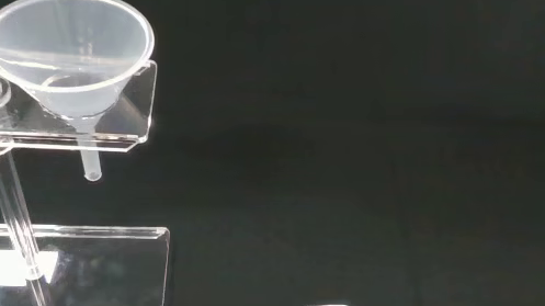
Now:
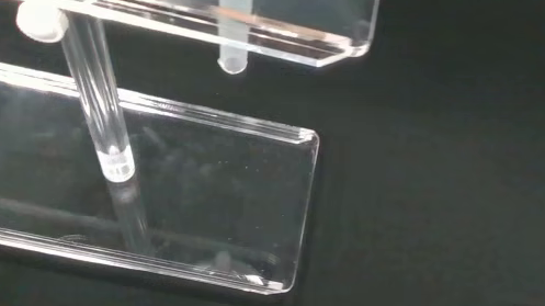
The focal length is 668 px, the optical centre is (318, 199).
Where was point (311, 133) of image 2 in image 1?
[164, 229]
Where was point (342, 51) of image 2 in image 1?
[135, 141]
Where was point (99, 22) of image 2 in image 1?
[12, 164]
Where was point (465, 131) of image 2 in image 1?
[269, 212]
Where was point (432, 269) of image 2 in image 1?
[256, 296]
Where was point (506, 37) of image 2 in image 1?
[289, 153]
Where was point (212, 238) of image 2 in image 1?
[102, 303]
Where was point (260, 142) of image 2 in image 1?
[129, 241]
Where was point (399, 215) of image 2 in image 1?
[230, 268]
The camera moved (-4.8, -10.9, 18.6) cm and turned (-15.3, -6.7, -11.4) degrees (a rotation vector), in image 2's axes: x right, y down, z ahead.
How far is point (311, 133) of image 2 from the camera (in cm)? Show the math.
Same point in image 1: (164, 229)
Lens distortion: small
Without the rotation = (164, 229) rotated by (15.3, 6.7, 11.4) degrees = (256, 26)
Disparity in y = 26 − 133 = -107 px
Pixels from centre = 26 − 199 = -173 px
Depth = (focal length × move down − pixels from centre × move ahead) ÷ disparity = (668 × (-10.9) − (-173) × 18.6) ÷ (-107) = (-7281.2 − (-3217.8)) ÷ (-107) = -4063.4 ÷ (-107) = 38.0 cm
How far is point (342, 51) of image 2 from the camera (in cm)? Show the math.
Same point in image 1: (135, 141)
Lens distortion: small
Without the rotation = (135, 141) rotated by (15.3, 6.7, 11.4) degrees = (241, -73)
Disparity in y = -73 − 51 = -124 px
Pixels from centre = -73 − 199 = -272 px
Depth = (focal length × move down − pixels from centre × move ahead) ÷ disparity = (668 × (-10.9) − (-272) × 18.6) ÷ (-124) = (-7281.2 − (-5059.2)) ÷ (-124) = -2222 ÷ (-124) = 17.9 cm
